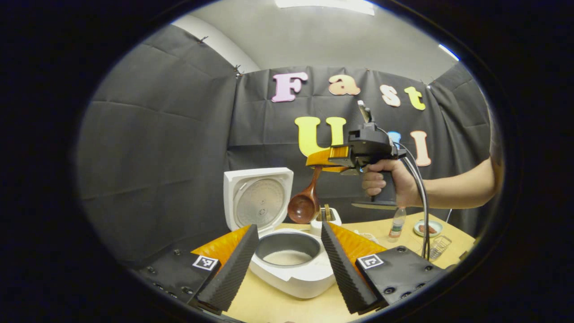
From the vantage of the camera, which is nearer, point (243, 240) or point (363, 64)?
point (243, 240)

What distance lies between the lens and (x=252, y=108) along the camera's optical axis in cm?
98.8

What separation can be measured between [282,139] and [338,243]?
893 millimetres

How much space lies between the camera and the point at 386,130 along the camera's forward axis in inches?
32.05

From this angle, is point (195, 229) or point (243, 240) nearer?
point (243, 240)

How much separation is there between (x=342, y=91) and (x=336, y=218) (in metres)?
0.96

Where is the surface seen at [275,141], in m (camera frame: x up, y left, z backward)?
(0.170, 0.081, -0.954)

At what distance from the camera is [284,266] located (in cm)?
29.4

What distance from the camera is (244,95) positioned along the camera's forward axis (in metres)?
1.00

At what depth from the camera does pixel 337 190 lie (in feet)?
2.91

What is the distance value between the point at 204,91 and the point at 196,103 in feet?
0.43

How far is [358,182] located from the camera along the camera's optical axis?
865mm

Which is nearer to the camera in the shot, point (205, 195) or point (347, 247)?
point (347, 247)

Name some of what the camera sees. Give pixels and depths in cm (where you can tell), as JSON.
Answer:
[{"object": "little dish", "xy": [437, 228]}, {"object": "small bottle", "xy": [396, 221], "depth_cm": 47.4}, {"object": "wooden spoon", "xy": [305, 204]}, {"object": "wire rack", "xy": [439, 246]}, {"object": "white rice cooker", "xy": [291, 278]}]

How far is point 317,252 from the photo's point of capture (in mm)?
369

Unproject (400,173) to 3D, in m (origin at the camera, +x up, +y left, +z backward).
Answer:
(-0.020, -0.200, -0.194)

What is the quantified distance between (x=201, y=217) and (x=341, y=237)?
0.88 metres

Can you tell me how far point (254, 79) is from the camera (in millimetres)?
1000
